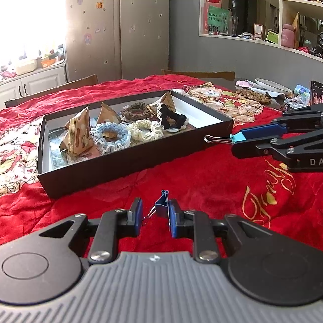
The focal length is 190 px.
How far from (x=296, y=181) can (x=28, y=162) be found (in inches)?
17.37

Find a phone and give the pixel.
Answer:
[318, 93]

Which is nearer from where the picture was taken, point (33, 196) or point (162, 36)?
point (33, 196)

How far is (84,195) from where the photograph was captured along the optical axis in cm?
21.5

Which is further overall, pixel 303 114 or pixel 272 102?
pixel 272 102

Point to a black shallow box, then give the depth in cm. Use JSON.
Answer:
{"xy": [133, 162], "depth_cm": 24.2}

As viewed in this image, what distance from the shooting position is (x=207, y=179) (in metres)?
0.245

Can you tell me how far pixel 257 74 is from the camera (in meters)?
0.928

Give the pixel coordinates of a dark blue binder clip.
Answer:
(162,205)

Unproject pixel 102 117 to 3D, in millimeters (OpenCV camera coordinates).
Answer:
(-104, -77, 309)

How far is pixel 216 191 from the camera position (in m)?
0.225

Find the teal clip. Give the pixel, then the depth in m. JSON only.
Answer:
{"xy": [237, 137], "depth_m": 0.197}

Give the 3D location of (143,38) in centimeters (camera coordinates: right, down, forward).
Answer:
(-14.6, -104.3, 131.8)

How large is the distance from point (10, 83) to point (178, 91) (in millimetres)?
1675

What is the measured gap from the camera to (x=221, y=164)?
0.272 metres

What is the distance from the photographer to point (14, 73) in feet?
4.092

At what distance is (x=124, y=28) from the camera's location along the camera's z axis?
1.193m

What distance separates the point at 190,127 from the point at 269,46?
927 millimetres

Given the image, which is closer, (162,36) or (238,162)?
(238,162)

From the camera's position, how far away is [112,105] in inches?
15.60

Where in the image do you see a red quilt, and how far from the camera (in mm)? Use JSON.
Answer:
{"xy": [207, 179], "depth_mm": 245}

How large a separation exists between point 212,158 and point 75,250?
0.247m
